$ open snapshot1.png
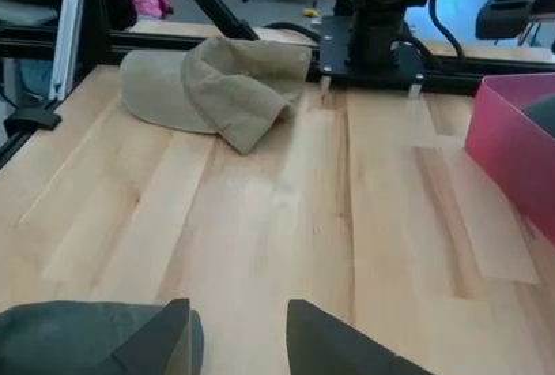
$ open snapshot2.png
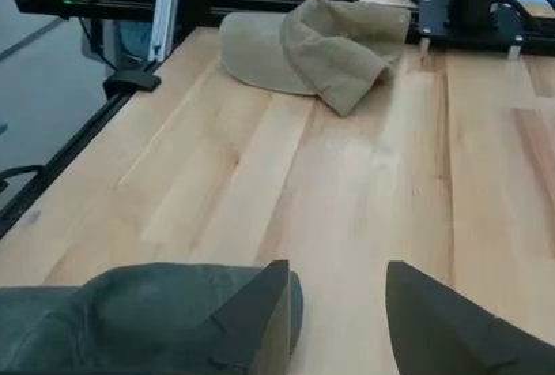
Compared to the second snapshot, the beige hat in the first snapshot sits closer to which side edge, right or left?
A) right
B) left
B
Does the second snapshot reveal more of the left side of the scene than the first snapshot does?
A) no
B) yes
B
